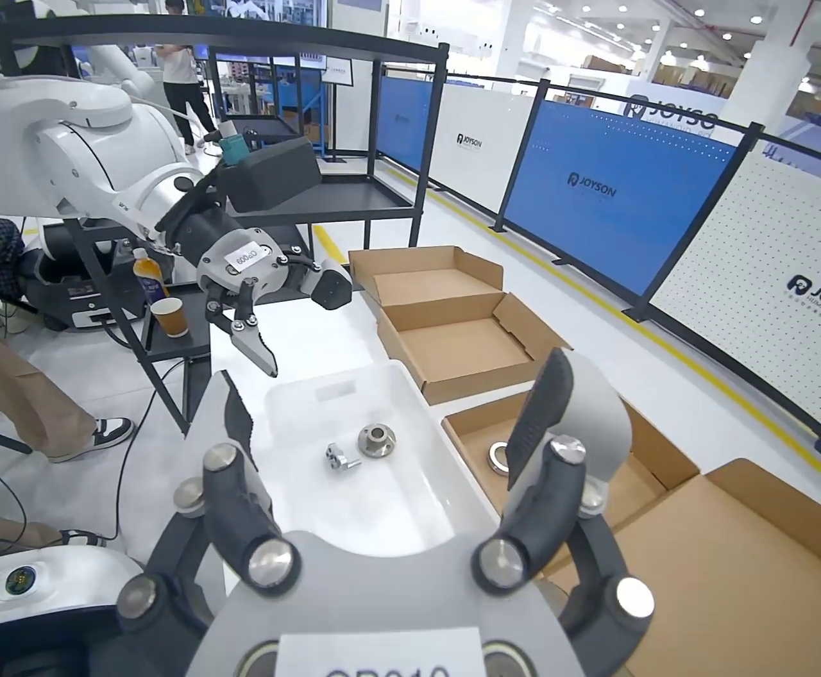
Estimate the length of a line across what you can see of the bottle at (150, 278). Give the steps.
Physical size ≈ 14.4 cm
Edges: (137, 248), (160, 299)
Size in pixels = √((160 - 137)² + (299 - 248)²) = 56 px
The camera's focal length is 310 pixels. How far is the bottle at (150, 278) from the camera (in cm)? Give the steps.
Distance from the camera = focal length · physical size / size in pixels = 310 · 14.4 / 56 = 79.7 cm
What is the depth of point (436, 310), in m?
0.671
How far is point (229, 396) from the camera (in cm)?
9.8
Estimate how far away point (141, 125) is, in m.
0.247
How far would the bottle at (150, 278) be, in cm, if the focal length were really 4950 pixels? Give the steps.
Distance from the camera = focal length · physical size / size in pixels = 4950 · 14.4 / 56 = 1272.9 cm
